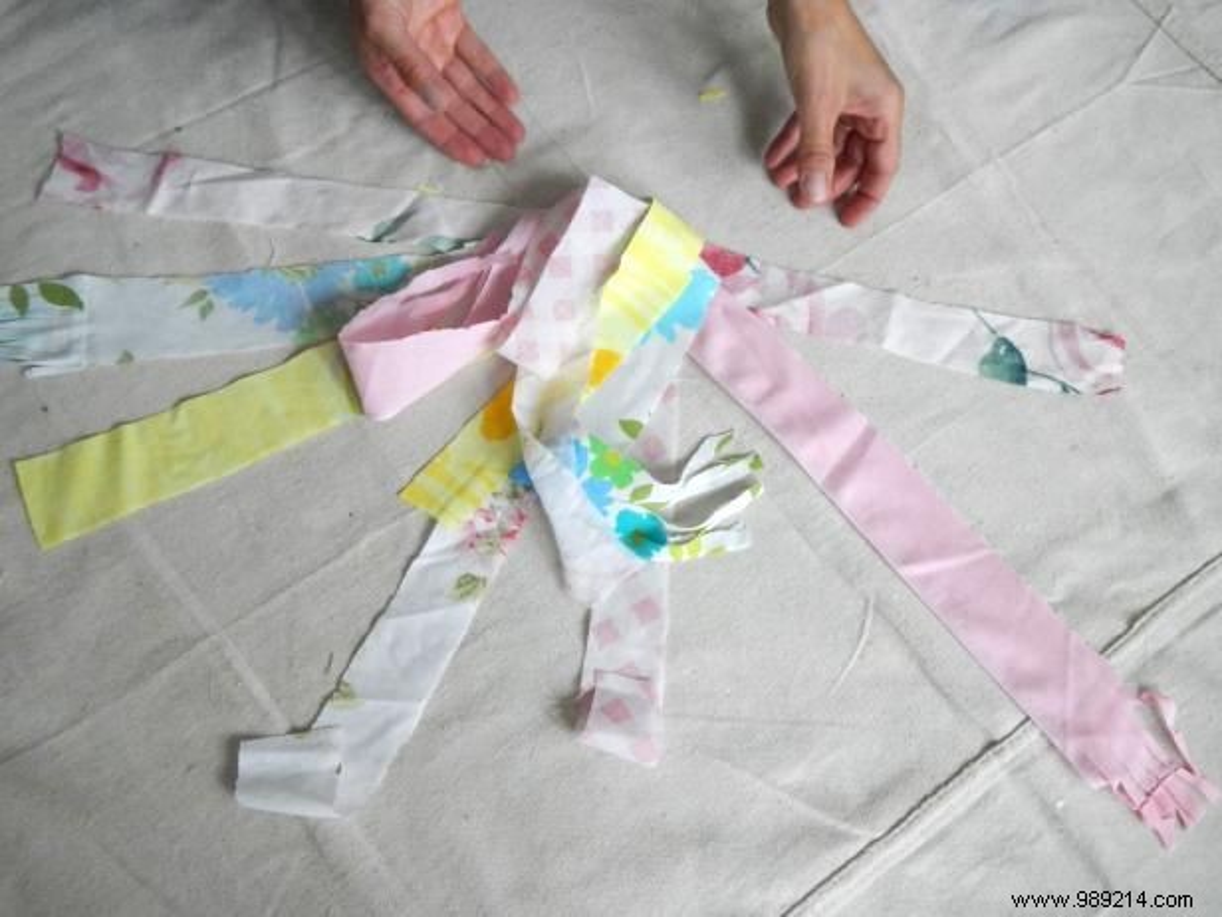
How much is the width of the yellow fabric strip at pixel (185, 447)?
Options: 0.06 metres | 0.03 metres
-> 0.06 metres
Quick one: is the pink fabric strip at pixel (957, 576) under 0.088 metres wide?
Options: No | Yes
-> Yes
Estimate the actual length of the pink fabric strip at pixel (957, 576).
Options: 0.38 metres | 0.56 metres
-> 0.56 metres
